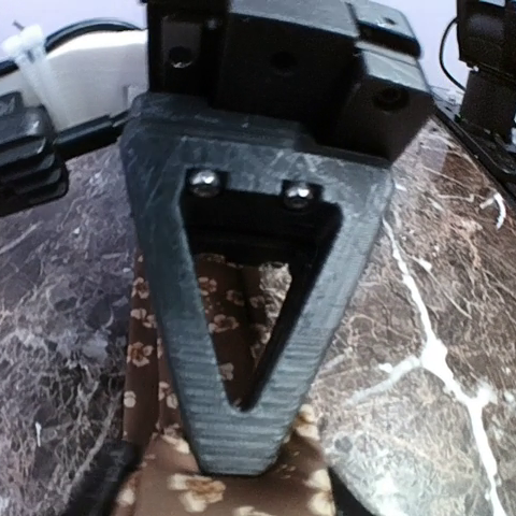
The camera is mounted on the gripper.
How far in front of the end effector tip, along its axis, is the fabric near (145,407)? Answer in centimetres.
About 2.1 centimetres.
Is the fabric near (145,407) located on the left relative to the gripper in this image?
Yes.
